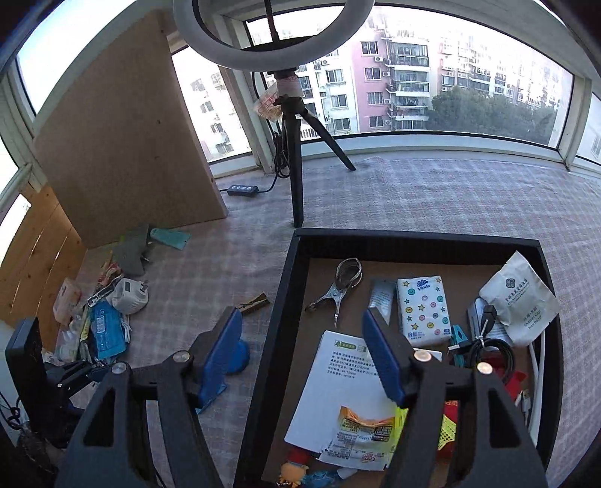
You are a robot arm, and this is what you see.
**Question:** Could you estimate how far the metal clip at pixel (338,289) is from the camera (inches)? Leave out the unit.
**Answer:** 10.2

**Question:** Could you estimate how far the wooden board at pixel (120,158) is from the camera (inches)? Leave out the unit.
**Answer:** 12.3

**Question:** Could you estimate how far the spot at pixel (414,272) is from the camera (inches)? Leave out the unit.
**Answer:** 10.5

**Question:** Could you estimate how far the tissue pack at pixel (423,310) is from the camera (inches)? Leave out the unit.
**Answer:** 8.3

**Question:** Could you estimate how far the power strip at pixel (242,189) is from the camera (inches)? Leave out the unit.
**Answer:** 16.7

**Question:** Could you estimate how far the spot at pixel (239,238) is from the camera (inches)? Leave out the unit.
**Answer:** 14.4

